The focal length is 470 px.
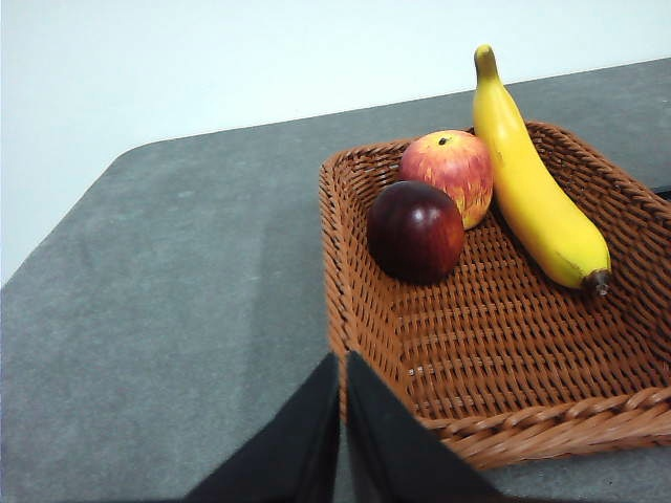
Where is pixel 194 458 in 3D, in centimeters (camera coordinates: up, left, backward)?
(-10.6, 7.7, -24.6)

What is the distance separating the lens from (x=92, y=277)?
0.409 meters

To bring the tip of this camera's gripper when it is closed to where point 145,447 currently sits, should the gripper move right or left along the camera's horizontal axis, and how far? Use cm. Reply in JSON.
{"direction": "left", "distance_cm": 10.7}

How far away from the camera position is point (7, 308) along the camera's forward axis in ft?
1.267

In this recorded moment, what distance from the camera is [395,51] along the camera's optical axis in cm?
66.6

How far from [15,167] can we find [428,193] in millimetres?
671

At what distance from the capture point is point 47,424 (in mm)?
278

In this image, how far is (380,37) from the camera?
654 mm

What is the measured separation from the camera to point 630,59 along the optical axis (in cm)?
70.2

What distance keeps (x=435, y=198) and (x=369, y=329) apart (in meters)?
0.105

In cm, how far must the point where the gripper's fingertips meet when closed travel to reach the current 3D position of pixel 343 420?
7.1

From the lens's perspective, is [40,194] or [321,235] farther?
[40,194]

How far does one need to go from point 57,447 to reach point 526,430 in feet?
0.803

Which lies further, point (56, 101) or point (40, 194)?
point (40, 194)

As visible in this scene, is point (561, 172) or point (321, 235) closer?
point (561, 172)

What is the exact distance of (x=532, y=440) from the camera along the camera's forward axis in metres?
0.180

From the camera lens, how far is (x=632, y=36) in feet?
2.240

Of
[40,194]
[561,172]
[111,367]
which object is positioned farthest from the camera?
[40,194]

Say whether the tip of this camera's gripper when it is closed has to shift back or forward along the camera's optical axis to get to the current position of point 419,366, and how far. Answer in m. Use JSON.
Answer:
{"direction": "forward", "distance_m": 0.144}

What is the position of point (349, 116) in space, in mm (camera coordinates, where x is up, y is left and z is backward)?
(196, -9, -690)

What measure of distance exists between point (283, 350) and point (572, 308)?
0.584ft

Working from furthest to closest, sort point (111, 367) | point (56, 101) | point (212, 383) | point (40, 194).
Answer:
point (40, 194) → point (56, 101) → point (111, 367) → point (212, 383)

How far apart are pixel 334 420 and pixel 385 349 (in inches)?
6.01

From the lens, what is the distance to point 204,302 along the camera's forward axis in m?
0.356

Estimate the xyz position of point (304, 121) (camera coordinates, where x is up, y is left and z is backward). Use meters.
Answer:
(0.194, 0.057, -0.702)

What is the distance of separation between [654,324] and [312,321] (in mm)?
198

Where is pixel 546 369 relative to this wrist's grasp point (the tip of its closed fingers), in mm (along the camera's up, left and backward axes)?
(-33, -107, -130)
